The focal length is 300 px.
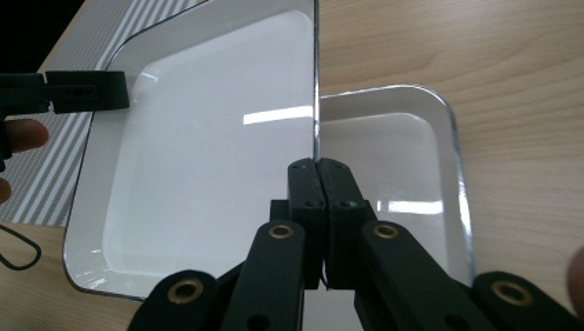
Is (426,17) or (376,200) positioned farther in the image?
(426,17)

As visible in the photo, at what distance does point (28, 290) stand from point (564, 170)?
0.399m

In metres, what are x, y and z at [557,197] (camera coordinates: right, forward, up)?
(0.127, 0.142, -0.015)

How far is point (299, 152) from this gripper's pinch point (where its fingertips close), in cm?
3.7

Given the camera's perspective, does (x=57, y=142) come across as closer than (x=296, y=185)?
No

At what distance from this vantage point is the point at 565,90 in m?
0.161

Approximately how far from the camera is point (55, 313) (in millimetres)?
236

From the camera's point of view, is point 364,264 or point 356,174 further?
point 356,174

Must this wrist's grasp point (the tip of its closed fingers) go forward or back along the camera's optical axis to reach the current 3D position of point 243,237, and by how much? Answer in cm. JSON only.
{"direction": "forward", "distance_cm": 3.6}

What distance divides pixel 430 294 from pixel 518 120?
159 millimetres

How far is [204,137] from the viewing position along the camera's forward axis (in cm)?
18.0

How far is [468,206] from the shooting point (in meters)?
0.155

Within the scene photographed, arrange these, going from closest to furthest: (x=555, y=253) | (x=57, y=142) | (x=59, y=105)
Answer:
(x=555, y=253)
(x=59, y=105)
(x=57, y=142)

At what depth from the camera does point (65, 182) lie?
12.44 inches

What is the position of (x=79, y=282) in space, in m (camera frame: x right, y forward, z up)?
(-0.121, 0.170, -0.066)

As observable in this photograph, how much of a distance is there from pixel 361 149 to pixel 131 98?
16.4 centimetres

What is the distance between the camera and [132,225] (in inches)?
7.32

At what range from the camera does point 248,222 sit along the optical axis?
0.150m

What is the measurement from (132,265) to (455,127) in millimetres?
205

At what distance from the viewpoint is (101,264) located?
183mm

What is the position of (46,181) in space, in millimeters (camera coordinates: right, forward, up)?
(-275, 333, -17)

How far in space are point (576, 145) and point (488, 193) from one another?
47mm

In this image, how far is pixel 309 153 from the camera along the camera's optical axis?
0.466 ft

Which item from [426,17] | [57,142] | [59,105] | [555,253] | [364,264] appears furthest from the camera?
[57,142]

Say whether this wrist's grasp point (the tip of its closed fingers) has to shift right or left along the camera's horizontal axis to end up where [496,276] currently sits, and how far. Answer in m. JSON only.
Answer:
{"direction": "right", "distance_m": 0.031}

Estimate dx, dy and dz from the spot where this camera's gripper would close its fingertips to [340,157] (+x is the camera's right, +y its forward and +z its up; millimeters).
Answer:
(23, 80, 14)
